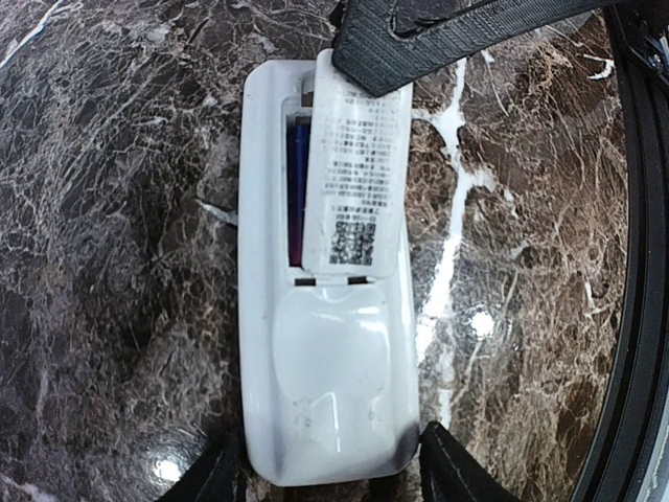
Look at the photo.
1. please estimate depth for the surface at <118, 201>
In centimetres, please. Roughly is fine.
Close to 11 cm.
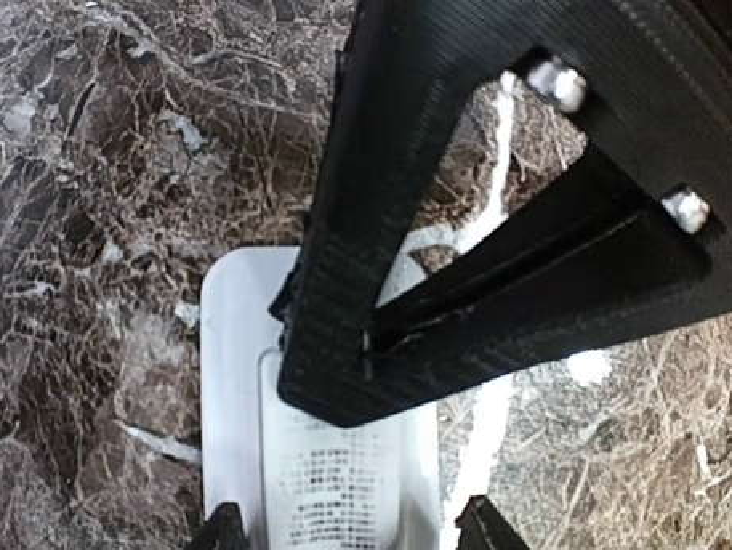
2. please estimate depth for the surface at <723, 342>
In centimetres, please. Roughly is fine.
Close to 15 cm.
